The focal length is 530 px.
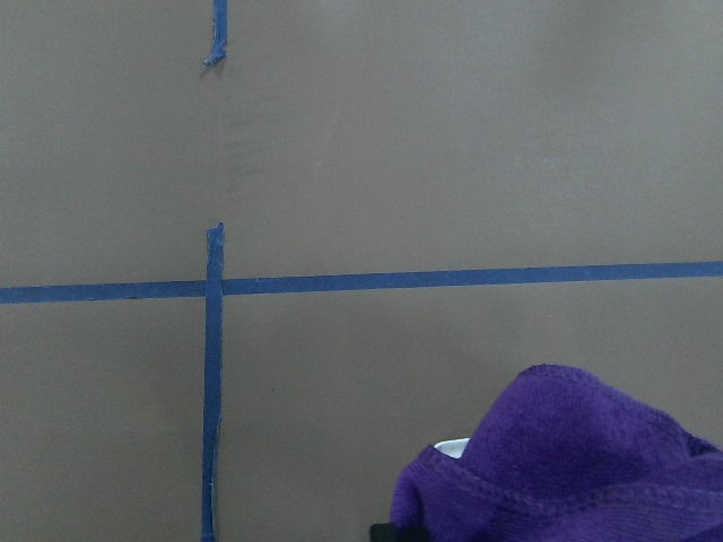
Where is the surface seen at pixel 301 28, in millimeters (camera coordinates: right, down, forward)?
(-43, -173, 369)

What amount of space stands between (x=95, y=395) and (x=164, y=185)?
0.13m

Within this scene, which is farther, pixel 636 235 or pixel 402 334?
pixel 636 235

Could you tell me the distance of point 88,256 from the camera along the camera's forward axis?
1.044 feet

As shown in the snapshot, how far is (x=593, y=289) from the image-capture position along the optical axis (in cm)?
33.2

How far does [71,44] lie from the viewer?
35.6 centimetres

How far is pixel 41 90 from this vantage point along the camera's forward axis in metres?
0.34

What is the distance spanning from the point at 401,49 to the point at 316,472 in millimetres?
285

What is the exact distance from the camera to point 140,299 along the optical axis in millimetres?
314

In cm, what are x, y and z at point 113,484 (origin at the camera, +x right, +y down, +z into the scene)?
(-13.6, 11.6, 28.7)

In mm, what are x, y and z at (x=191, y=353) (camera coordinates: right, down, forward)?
(-100, 47, 307)

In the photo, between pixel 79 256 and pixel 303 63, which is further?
pixel 303 63

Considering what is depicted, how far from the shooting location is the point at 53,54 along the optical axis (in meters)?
0.35

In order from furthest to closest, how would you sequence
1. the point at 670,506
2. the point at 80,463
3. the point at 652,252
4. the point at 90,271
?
1. the point at 652,252
2. the point at 90,271
3. the point at 80,463
4. the point at 670,506

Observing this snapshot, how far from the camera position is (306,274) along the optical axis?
32.4 cm

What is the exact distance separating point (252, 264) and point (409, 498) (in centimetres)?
18.4

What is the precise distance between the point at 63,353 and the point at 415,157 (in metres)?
0.25

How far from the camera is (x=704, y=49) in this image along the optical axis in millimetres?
386

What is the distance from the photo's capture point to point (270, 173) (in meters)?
0.34

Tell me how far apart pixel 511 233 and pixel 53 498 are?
30.7cm

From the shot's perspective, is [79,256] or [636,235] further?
[636,235]

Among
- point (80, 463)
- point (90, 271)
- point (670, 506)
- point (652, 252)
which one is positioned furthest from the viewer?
point (652, 252)

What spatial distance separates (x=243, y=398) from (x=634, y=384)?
0.766 feet
